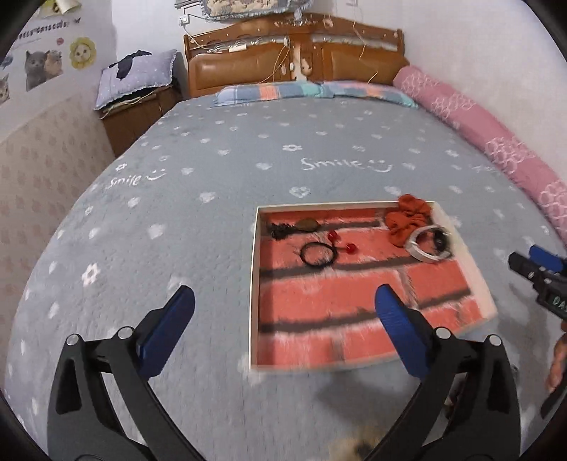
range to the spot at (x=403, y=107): 101.6 centimetres
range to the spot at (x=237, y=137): 65.5 centimetres
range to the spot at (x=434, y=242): 29.0 centimetres
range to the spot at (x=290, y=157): 53.1 centimetres
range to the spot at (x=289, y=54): 120.9 centimetres
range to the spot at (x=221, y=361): 20.2 centimetres
